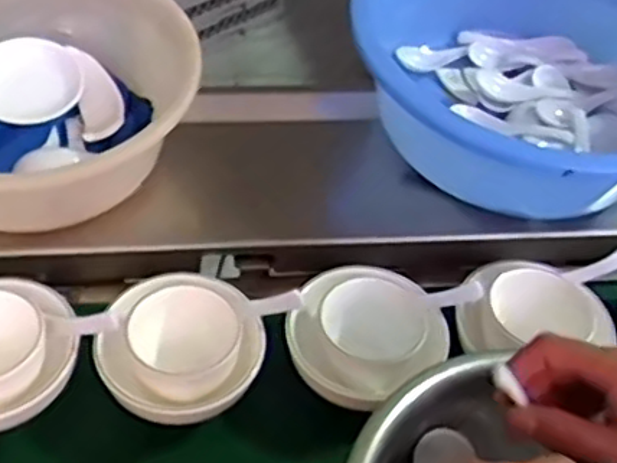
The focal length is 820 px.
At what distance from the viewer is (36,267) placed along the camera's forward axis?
2.181 ft

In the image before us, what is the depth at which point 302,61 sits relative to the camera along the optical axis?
7.961ft

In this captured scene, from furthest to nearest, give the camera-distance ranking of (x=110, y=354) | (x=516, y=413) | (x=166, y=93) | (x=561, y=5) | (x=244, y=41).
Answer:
(x=244, y=41)
(x=561, y=5)
(x=166, y=93)
(x=110, y=354)
(x=516, y=413)

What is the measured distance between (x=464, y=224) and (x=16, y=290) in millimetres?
365

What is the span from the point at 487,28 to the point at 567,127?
0.15 m

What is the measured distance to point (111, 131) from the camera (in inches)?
27.40

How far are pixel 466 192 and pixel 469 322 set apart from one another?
0.13 metres

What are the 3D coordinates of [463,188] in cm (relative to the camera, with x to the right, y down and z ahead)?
(13.0, -3.7, 69.1)

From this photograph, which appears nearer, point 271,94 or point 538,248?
point 538,248

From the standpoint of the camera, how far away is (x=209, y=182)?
76.6cm

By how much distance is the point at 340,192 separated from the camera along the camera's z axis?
2.494 feet

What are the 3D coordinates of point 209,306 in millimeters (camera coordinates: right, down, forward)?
(-69, 52, 578)

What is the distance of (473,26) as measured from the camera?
825 mm

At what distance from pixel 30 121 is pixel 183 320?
230 mm

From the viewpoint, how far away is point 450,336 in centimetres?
60.5

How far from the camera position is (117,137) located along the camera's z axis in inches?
27.43

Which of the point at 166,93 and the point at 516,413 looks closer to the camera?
the point at 516,413

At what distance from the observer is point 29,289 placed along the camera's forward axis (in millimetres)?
583

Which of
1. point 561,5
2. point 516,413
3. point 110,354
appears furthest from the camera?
point 561,5

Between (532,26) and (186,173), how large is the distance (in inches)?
14.66

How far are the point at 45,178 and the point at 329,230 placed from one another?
0.28m

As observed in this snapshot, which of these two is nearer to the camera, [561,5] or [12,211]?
[12,211]

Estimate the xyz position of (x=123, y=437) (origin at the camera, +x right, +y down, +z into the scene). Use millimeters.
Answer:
(-126, 139, 568)
